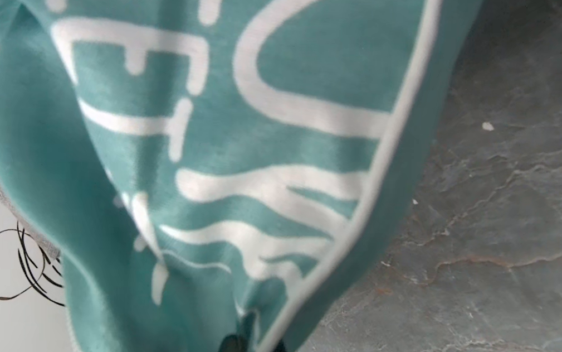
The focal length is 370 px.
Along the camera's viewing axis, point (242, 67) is 8 cm out.
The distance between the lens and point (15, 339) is 70 cm.
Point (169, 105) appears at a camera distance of 8 cm.
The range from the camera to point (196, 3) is 7 cm.
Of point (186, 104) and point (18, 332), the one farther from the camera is point (18, 332).
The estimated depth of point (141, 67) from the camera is 8 cm.
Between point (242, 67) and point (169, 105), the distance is 2 cm.
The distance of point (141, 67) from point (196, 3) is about 2 cm.
